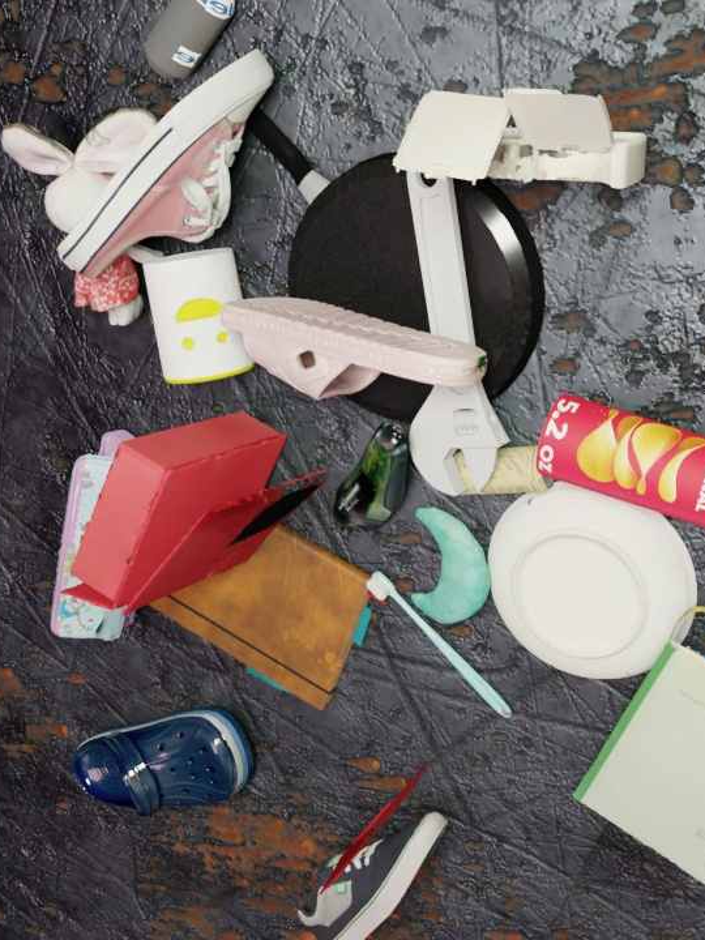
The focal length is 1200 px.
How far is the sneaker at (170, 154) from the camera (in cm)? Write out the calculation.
Opposite edges: (263, 53), (87, 275)
True span across the view ~ 23.2 cm
Span in pixels = sqrt((263 - 87)**2 + (275 - 53)**2) = 283 px
Distance = focal length * true span / span in pixels = 1200 * 23.2 / 283 = 98.4 cm
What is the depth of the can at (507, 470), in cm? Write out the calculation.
Opposite edges: (456, 467), (536, 459)
True span across the view ~ 6.7 cm
Span in pixels = sqrt((536 - 456)**2 + (467 - 459)**2) = 80 px
Distance = focal length * true span / span in pixels = 1200 * 6.7 / 80 = 100.5 cm
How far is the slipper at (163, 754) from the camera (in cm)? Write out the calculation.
Opposite edges: (81, 786), (249, 744)
True span across the view ~ 18.5 cm
Span in pixels = sqrt((249 - 81)**2 + (786 - 744)**2) = 173 px
Distance = focal length * true span / span in pixels = 1200 * 18.5 / 173 = 128.3 cm
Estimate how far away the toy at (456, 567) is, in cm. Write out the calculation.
Opposite edges: (451, 514), (445, 625)
True span across the view ~ 9.8 cm
Span in pixels = sqrt((451 - 445)**2 + (625 - 514)**2) = 111 px
Distance = focal length * true span / span in pixels = 1200 * 9.8 / 111 = 105.9 cm
